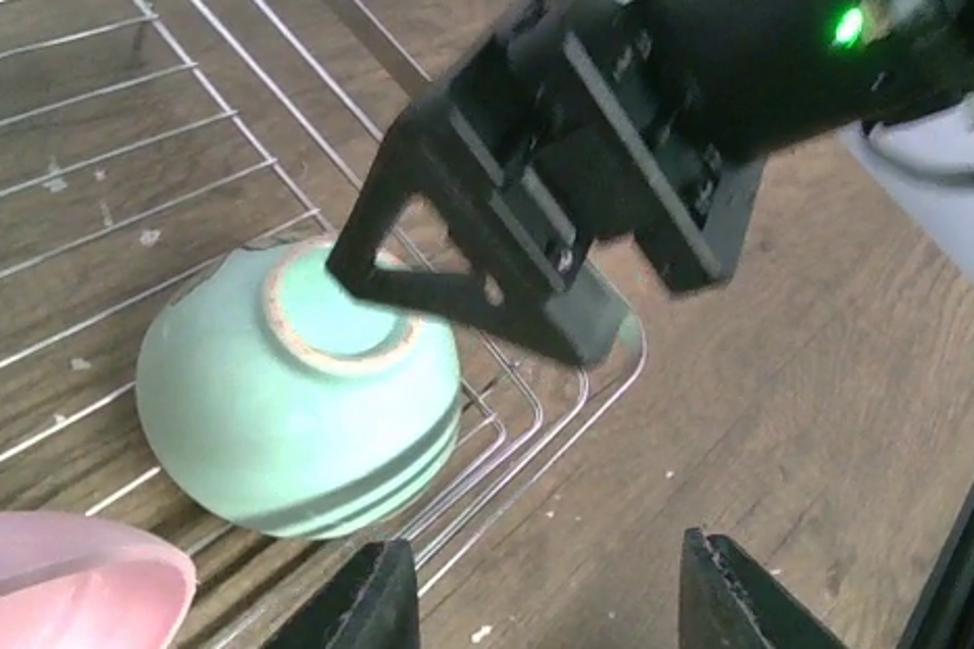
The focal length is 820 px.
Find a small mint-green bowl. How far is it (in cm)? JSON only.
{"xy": [297, 405], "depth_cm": 25.3}
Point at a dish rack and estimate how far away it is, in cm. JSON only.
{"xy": [103, 109], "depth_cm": 36.6}
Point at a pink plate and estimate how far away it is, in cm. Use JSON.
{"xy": [19, 625], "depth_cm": 18.3}
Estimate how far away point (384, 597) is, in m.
0.077
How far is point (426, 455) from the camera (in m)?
0.291
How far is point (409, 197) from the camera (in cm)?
16.6
